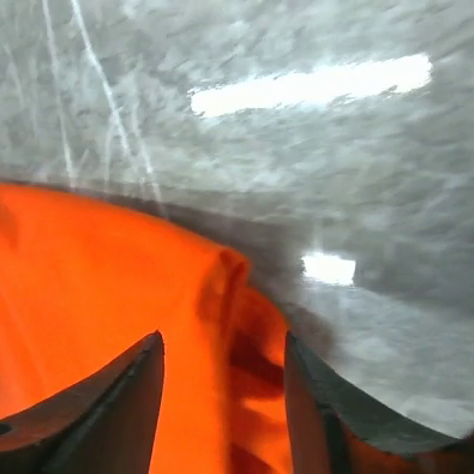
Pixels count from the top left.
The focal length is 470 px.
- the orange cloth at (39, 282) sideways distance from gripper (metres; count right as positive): -0.087
